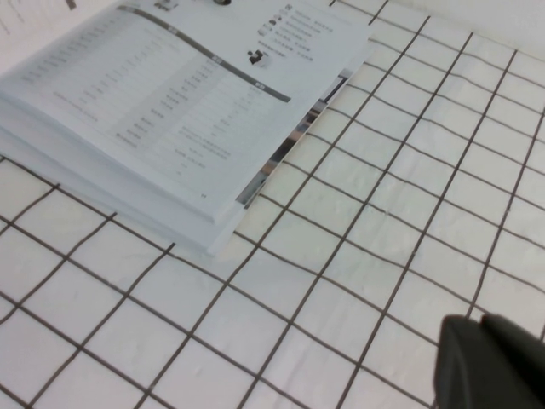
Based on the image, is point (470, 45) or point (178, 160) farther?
point (470, 45)

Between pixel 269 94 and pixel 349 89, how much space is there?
80 mm

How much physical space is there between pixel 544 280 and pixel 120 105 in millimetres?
343

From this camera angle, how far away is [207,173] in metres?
0.387

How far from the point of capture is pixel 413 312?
34.5cm

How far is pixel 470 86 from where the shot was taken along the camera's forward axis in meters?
0.498

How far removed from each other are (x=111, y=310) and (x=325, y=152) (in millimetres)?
209

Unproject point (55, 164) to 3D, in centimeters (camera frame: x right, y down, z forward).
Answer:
(-15.9, -3.7, 38.4)

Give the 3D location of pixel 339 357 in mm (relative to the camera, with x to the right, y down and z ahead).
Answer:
(42, 88, 321)

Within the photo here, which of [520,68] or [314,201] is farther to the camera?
[520,68]

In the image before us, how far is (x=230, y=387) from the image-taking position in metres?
0.304

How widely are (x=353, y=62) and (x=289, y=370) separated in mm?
307

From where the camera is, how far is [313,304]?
34.0cm

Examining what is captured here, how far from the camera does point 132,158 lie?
0.384m

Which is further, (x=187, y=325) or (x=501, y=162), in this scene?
(x=501, y=162)

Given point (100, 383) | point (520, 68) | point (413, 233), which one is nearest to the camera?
point (100, 383)

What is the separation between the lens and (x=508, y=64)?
0.525 metres

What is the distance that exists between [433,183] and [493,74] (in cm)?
17.2

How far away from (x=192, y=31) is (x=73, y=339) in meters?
0.296

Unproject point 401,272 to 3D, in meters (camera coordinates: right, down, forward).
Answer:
(0.091, 0.040, 0.363)

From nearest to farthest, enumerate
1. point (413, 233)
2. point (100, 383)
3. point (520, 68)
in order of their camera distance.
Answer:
point (100, 383) < point (413, 233) < point (520, 68)

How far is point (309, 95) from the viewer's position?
45.4 centimetres

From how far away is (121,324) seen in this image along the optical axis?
31.9cm
